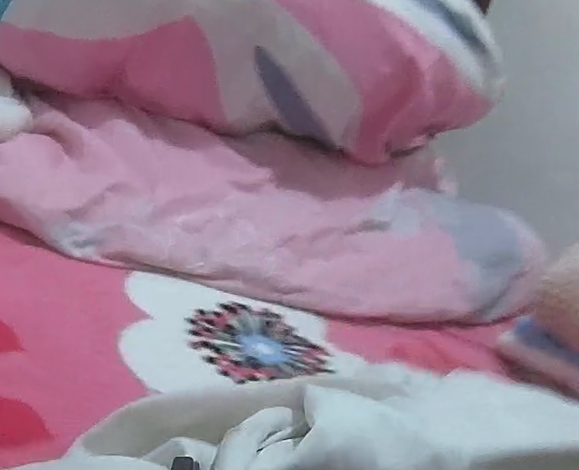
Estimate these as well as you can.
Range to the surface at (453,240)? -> 80.9cm
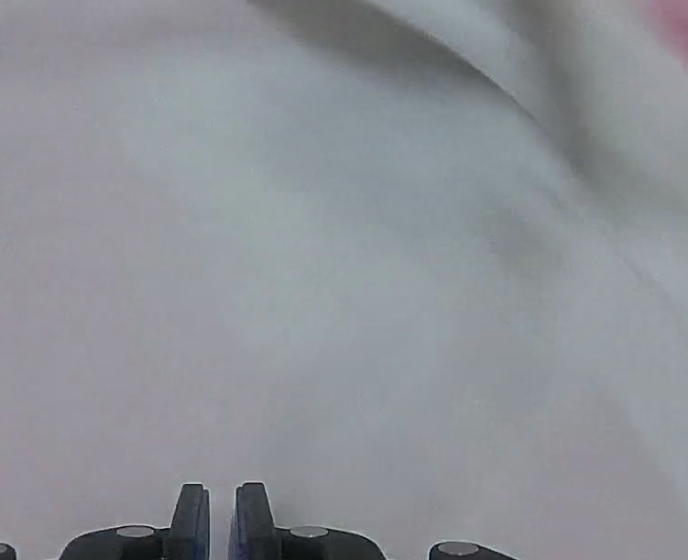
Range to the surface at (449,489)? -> 20.2cm
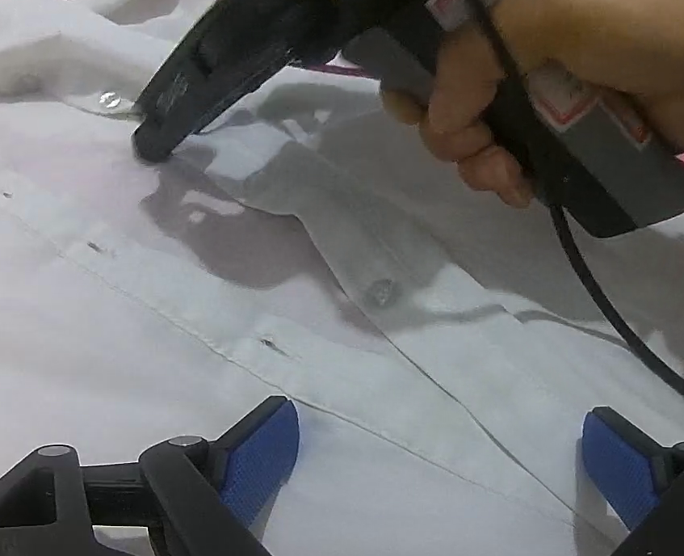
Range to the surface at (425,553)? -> 13.4cm
